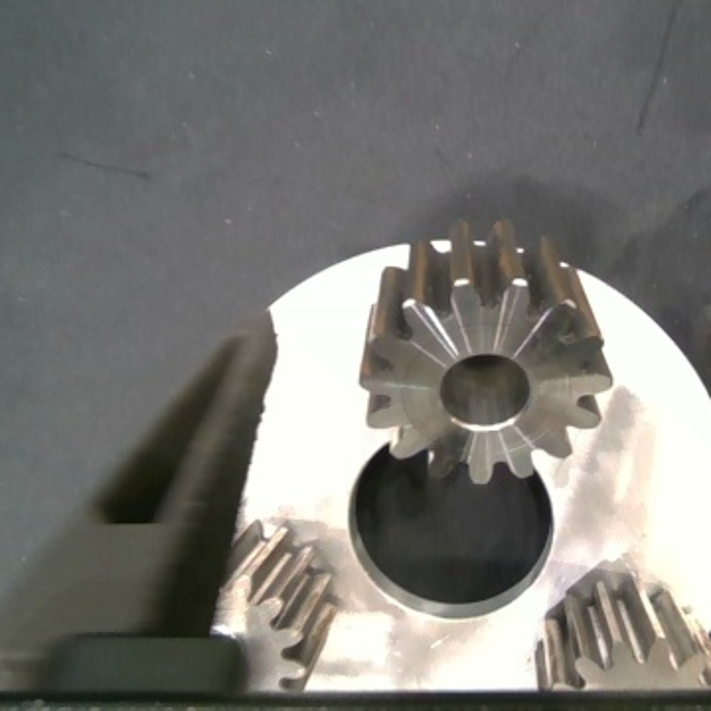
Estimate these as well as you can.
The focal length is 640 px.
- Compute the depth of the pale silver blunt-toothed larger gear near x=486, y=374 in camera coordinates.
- Close to 115 millimeters.
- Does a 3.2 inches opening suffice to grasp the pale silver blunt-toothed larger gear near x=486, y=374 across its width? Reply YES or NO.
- YES
